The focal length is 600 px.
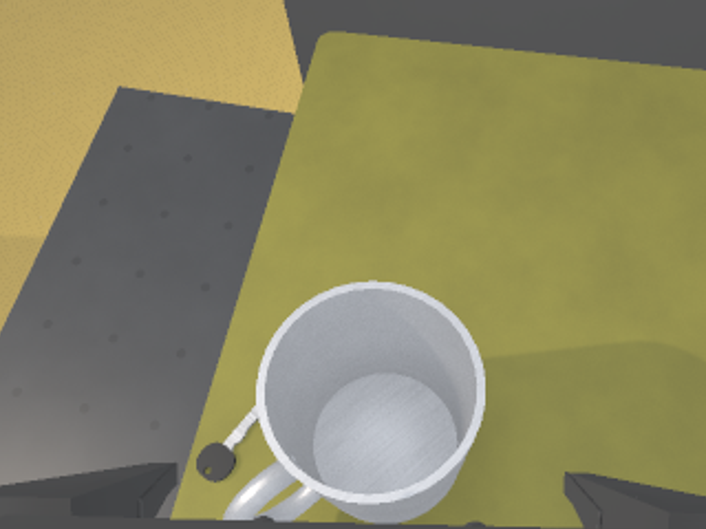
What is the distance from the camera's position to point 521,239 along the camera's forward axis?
350 millimetres

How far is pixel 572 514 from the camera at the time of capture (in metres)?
0.278

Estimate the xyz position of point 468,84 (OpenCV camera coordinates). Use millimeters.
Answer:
(77, -113, 406)

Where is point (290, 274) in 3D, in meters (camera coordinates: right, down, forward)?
(-0.035, 0.008, 0.355)

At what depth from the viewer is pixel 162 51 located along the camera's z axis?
160.6 centimetres

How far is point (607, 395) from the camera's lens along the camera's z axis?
30.3 cm

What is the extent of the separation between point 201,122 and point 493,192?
196 mm

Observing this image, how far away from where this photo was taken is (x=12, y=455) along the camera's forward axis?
322 mm

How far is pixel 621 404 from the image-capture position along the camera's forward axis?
0.985ft

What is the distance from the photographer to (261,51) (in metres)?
1.574

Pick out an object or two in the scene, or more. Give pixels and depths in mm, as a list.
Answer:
- key (223, 452): 306 mm
- mug (365, 404): 310 mm

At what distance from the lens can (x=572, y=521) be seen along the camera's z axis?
0.906 feet
